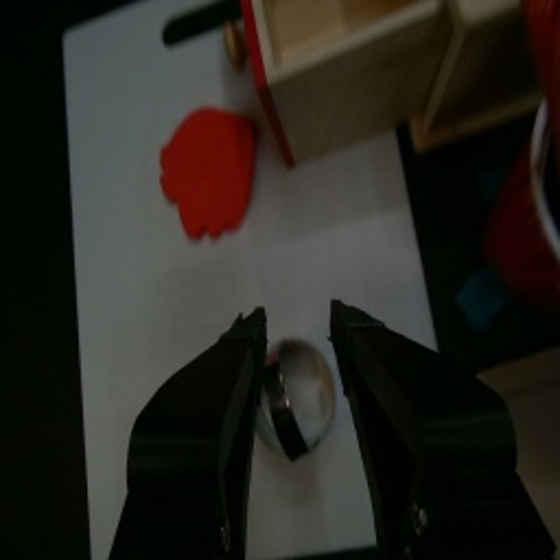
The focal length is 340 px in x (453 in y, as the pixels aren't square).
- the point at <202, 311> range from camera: 25 centimeters.
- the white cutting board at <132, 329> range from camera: 26 centimeters.
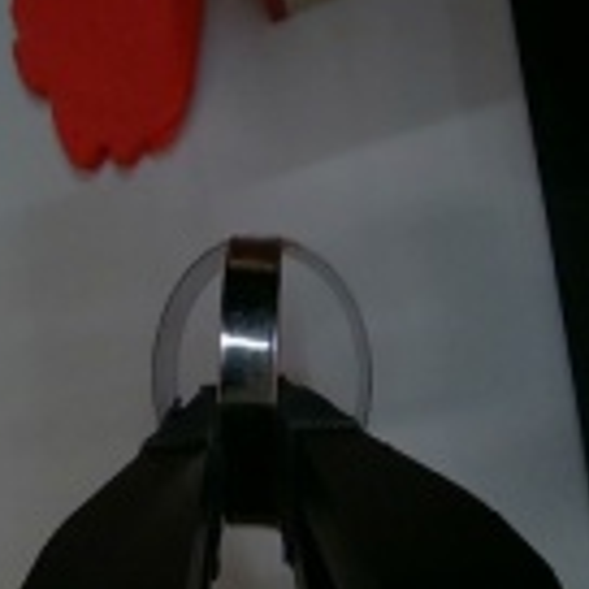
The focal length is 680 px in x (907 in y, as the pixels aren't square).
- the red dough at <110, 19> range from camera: 23 centimeters.
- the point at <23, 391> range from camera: 23 centimeters.
